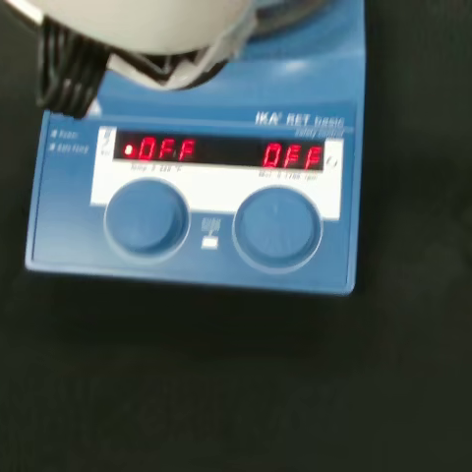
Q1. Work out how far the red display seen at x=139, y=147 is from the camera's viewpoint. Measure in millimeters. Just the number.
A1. 303

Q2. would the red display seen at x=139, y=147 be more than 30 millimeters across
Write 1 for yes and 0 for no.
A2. 0

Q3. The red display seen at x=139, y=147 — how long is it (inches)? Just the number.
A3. 4.0

